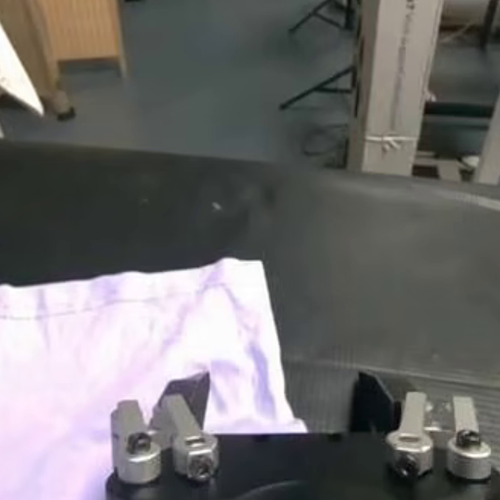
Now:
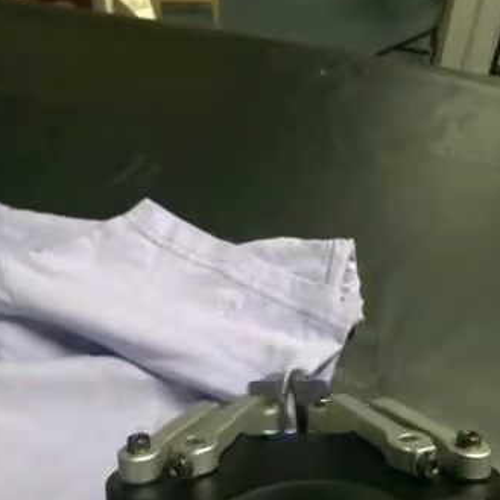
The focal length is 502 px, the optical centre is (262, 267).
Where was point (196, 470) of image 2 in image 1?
moved
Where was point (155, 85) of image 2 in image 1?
out of view
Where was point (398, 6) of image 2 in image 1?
[312, 45]
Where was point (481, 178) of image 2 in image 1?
out of view
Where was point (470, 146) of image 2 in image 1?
[467, 339]
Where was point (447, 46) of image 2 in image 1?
[373, 97]
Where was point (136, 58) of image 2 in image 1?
out of view
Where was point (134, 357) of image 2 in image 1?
out of view
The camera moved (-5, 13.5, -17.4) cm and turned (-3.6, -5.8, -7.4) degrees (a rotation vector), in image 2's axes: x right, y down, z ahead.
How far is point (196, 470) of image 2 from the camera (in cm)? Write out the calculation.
Same point in image 1: it moved, so can't triangulate
Depth ~ 14.8 cm
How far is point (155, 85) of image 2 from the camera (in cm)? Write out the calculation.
Same point in image 1: out of view, so can't triangulate
Depth ~ 47.8 cm
